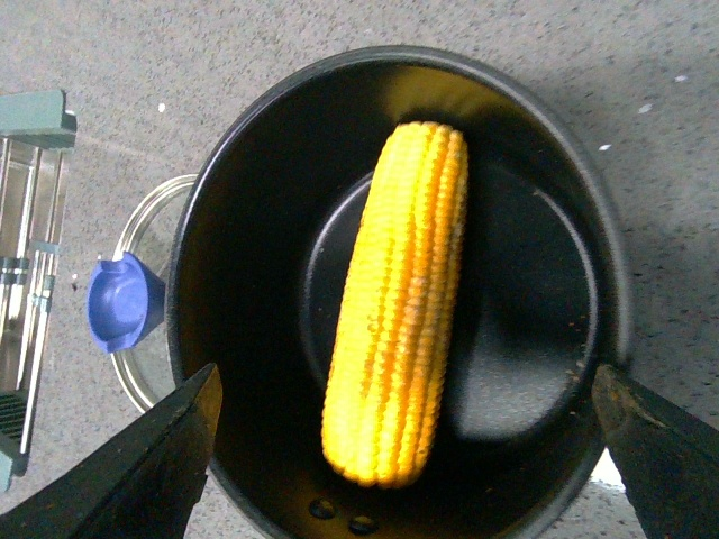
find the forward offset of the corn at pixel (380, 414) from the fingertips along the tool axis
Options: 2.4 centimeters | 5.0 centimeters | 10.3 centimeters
5.0 centimeters

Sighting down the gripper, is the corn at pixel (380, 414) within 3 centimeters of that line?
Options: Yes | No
No

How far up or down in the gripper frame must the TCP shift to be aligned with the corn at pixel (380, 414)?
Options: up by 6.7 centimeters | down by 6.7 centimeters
down by 6.7 centimeters

